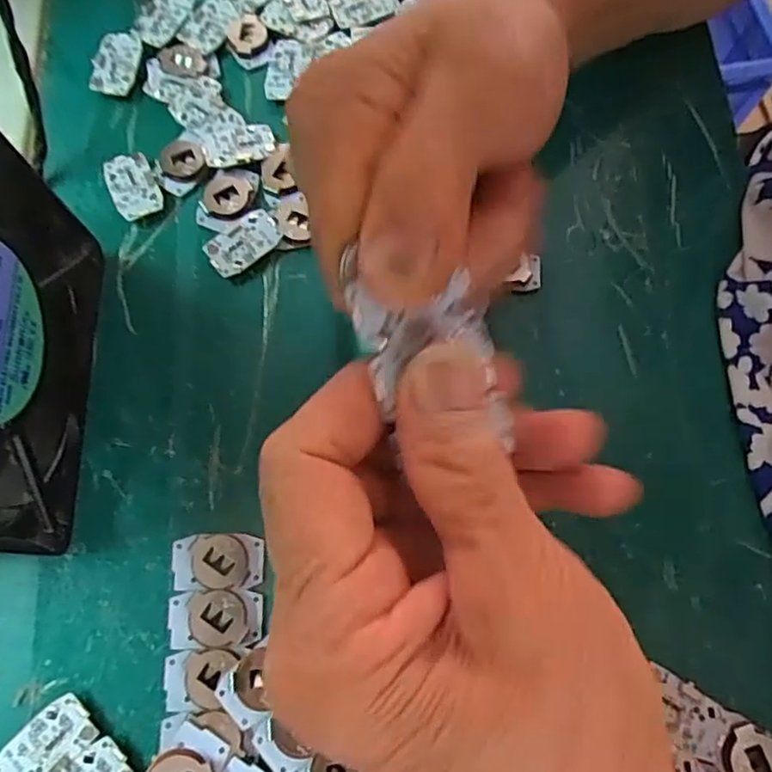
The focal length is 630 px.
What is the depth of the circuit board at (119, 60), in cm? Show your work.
Opposite edges: (118, 32), (118, 97)
Actual size ≈ 2.8 cm
Apparent size = 97 - 32 = 65 px
Distance = focal length * actual size / apparent size = 630 * 2.8 / 65 = 27.1 cm
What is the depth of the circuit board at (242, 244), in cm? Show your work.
Opposite edges: (212, 266), (276, 221)
Actual size ≈ 3.1 cm
Apparent size = sqrt((276 - 212)^2 + (266 - 221)^2) = 78 px
Distance = focal length * actual size / apparent size = 630 * 3.1 / 78 = 25.0 cm
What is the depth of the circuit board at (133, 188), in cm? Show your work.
Opposite edges: (120, 154), (145, 217)
Actual size ≈ 2.7 cm
Apparent size = sqrt((145 - 120)^2 + (217 - 154)^2) = 68 px
Distance = focal length * actual size / apparent size = 630 * 2.7 / 68 = 25.0 cm
